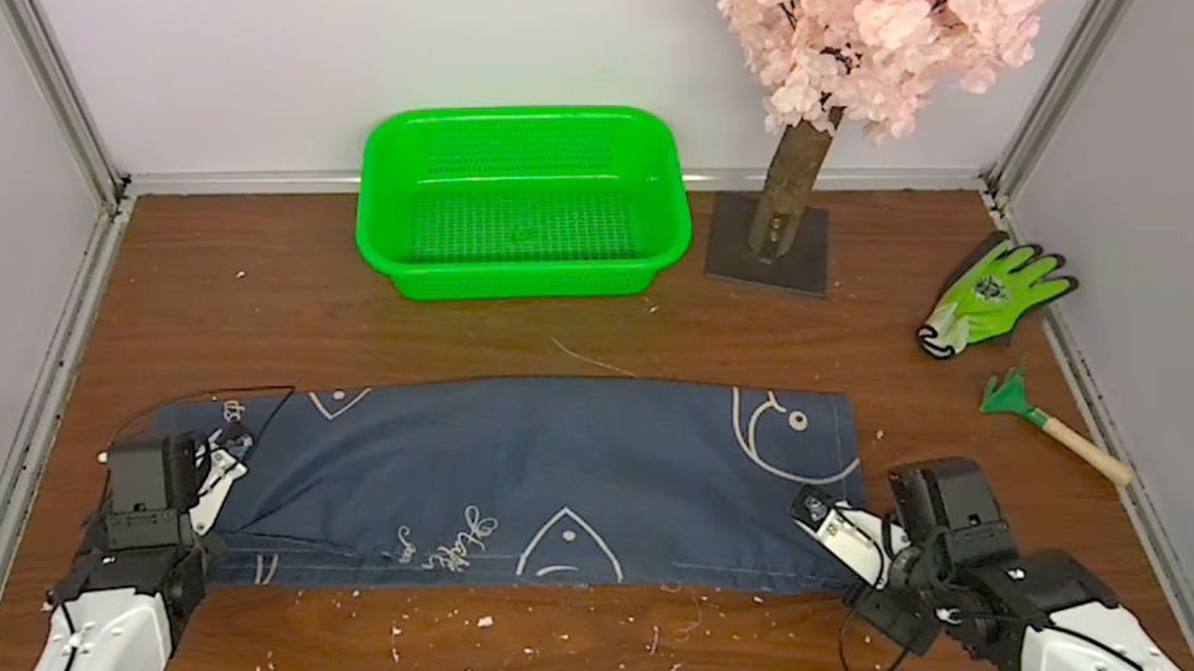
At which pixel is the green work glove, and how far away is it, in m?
(1012, 280), 1.109 m
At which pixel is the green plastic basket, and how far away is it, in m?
(476, 202), 1.211 m
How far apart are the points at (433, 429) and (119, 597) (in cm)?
43.1
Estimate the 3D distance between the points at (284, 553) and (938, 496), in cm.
57.9
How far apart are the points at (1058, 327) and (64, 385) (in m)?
1.170
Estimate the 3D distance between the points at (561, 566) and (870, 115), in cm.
51.3
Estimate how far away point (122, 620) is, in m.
0.572
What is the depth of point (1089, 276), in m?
1.106
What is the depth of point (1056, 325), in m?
1.134
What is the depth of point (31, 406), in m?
1.087
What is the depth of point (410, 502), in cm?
94.5
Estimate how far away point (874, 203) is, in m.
1.214
